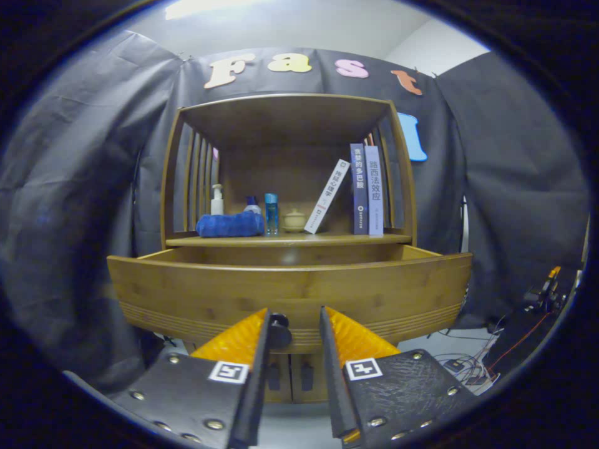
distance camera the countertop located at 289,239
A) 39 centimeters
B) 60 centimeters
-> A
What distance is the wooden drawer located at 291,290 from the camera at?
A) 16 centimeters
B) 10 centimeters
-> A
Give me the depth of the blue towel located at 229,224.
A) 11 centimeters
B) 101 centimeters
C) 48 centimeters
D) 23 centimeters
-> C
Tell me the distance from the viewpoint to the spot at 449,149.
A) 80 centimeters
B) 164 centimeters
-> A
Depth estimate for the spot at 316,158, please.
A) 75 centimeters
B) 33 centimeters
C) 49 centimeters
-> A
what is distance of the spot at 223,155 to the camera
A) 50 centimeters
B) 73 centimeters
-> B
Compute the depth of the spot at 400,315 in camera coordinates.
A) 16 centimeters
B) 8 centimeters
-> A
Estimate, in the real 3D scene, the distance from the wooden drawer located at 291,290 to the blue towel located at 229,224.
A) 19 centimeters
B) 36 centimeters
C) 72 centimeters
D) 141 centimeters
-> B
